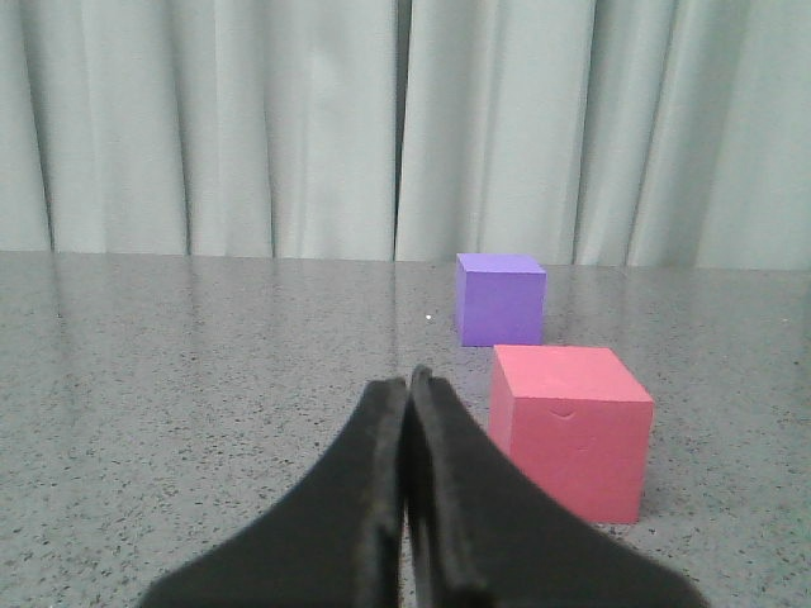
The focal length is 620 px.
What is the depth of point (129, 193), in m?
0.711
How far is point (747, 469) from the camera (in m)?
0.330
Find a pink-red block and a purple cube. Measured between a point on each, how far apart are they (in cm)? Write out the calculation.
Pink-red block: at (570, 411), depth ≈ 26.9 cm
Purple cube: at (499, 288), depth ≈ 46.9 cm
Offset in the image plane ≈ 4.9 cm
Depth offset = 46.9 - 26.9 = 20.0 cm
Distance = √(offset in the image plane² + depth offset²) = √(4.9² + 20.0²) = 20.6 cm
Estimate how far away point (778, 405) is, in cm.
40.4
